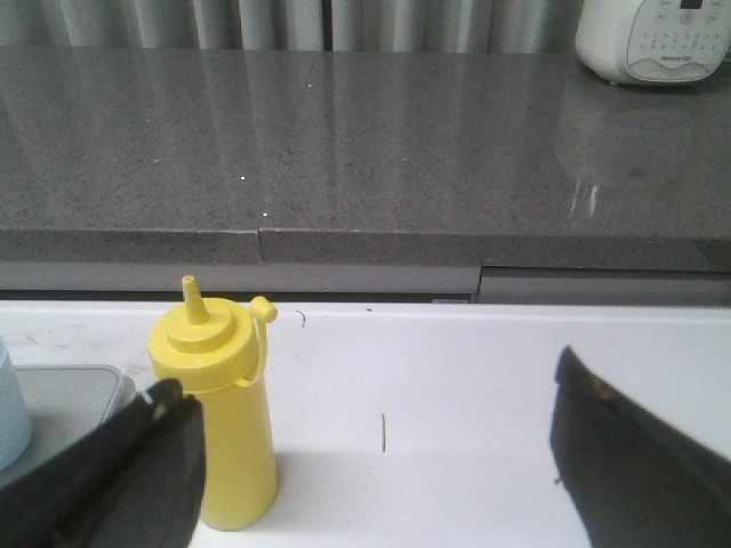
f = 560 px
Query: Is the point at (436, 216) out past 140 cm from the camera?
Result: no
